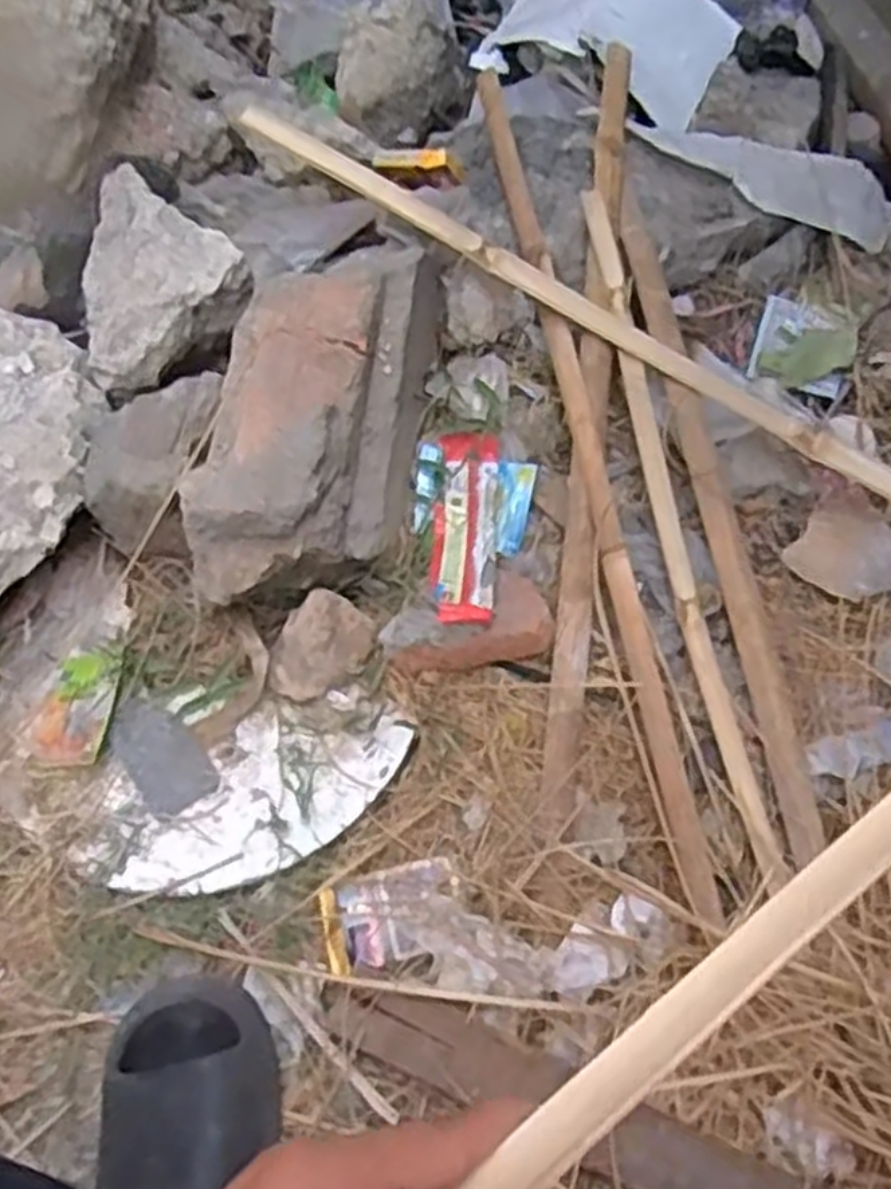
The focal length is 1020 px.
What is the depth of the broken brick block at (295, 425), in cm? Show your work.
Endpoints: (357, 250), (289, 590)
Real size: about 30.3 cm
Apparent size = sqrt((357 - 289)^2 + (590 - 250)^2) = 347 px
Depth = focal length * real size / apparent size = 1020 * 30.3 / 347 = 89.1 cm
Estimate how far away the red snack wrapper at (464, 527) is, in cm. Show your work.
Endpoints: (465, 431), (460, 624)
Real size: about 17.1 cm
Apparent size = sqrt((465 - 460)^2 + (624 - 431)^2) = 193 px
Depth = focal length * real size / apparent size = 1020 * 17.1 / 193 = 90.4 cm
